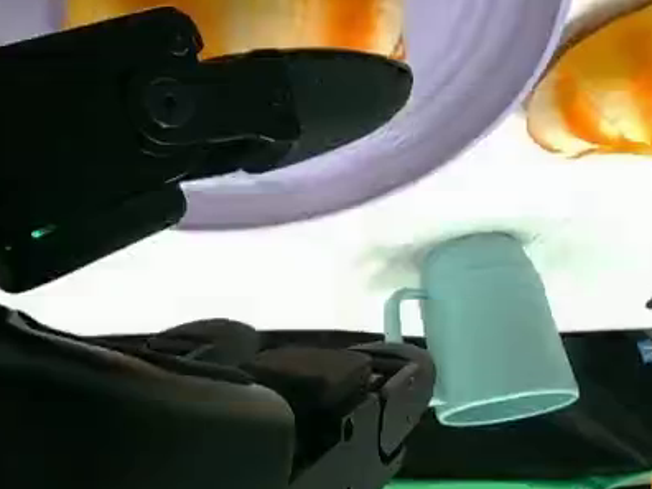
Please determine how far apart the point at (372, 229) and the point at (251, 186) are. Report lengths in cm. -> That's roughly 10.1 cm.
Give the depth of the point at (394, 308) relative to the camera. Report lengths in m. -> I'd say 0.365 m.
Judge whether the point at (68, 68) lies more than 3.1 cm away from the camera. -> yes
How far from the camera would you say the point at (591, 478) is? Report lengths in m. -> Looks like 0.899 m.
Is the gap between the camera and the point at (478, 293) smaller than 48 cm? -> yes
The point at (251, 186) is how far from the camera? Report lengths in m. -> 0.272 m or so.
